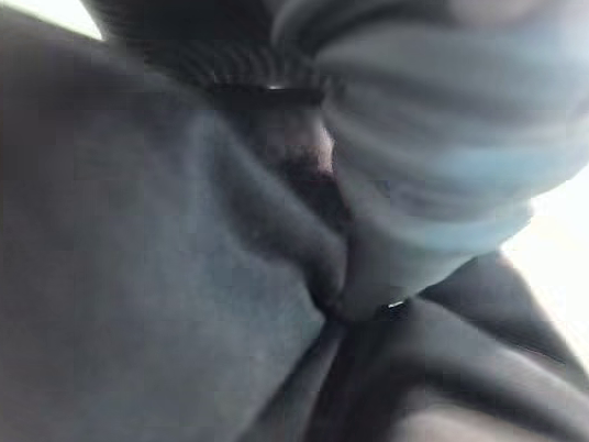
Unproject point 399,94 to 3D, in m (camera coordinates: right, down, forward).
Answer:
(0.020, -0.024, 0.068)

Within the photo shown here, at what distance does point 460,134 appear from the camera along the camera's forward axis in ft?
0.228

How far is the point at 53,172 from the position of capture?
6.3 cm

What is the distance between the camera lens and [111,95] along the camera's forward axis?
0.230 ft

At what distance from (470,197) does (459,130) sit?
1.6 cm

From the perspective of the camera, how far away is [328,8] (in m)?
0.065

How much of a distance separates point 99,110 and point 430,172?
6.7cm

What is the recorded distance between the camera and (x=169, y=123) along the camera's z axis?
2.95 inches

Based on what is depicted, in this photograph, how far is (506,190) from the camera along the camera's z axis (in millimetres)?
76

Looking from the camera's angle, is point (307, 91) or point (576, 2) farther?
point (307, 91)

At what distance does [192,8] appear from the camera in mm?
94

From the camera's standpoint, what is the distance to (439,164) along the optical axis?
73 millimetres

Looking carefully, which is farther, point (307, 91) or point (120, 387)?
point (307, 91)

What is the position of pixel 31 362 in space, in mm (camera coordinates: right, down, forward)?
(-44, 23, 55)

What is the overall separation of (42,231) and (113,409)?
0.034 metres

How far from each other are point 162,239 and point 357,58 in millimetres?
51

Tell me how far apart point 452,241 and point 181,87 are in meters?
0.071

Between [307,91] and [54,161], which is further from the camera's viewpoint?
[307,91]

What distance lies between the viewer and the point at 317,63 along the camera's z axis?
0.074 meters

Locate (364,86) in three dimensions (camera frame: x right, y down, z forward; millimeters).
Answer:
(14, -26, 71)

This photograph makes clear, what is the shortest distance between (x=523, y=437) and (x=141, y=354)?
0.083 m
